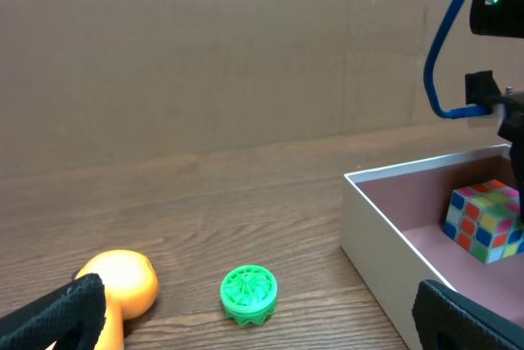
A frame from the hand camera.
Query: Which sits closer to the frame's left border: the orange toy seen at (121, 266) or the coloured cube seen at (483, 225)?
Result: the orange toy
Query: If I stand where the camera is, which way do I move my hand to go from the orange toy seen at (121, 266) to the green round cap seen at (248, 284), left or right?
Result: right
